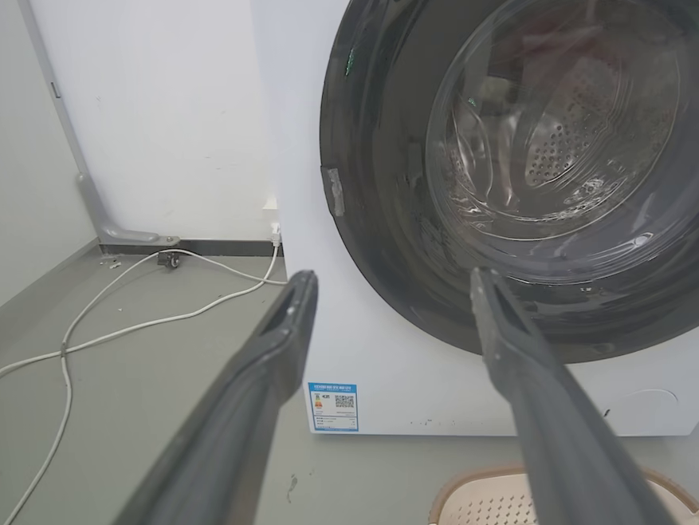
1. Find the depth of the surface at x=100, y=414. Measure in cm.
77 centimeters
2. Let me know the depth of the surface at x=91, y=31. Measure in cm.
91 centimeters
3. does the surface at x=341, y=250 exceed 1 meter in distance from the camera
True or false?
false
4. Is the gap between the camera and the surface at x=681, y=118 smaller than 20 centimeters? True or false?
false
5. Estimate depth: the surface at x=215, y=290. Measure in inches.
43 inches
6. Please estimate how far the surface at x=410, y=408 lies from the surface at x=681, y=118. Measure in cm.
51 centimeters
